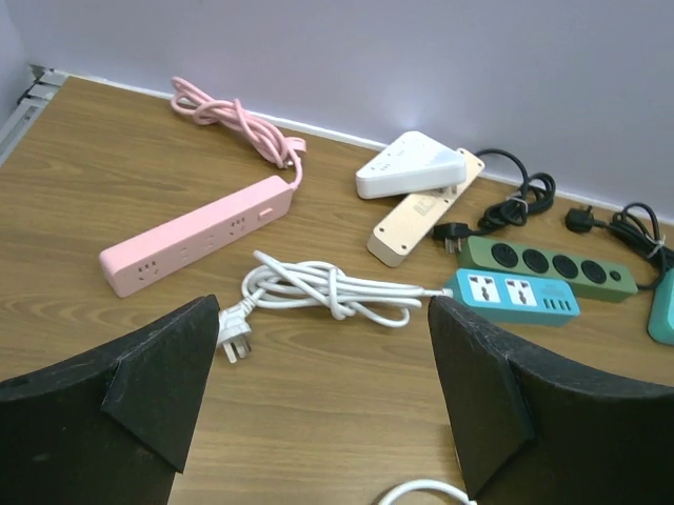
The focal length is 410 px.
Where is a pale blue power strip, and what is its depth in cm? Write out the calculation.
Pixel: (501, 297)
Opposite edges: (509, 322), (515, 275)
Size in pixels = √((515 - 509)² + (322 - 275)²) = 47 px
Physical size ≈ 5.6 cm
Depth = focal length · physical size / size in pixels = 410 · 5.6 / 47 = 48.9 cm
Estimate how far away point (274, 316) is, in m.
0.407
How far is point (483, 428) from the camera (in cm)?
9.8
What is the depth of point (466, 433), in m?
0.112
